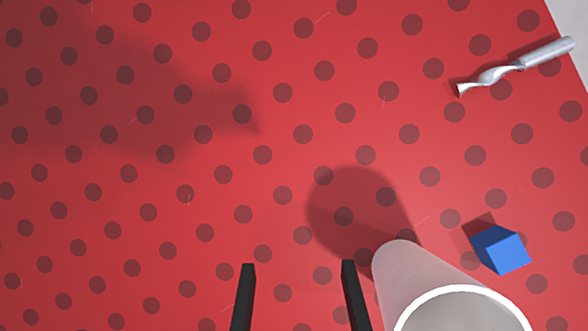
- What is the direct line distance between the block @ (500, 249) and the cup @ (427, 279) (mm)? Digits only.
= 103
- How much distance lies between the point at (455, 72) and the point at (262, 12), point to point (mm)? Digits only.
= 174
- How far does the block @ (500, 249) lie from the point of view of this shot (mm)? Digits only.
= 207
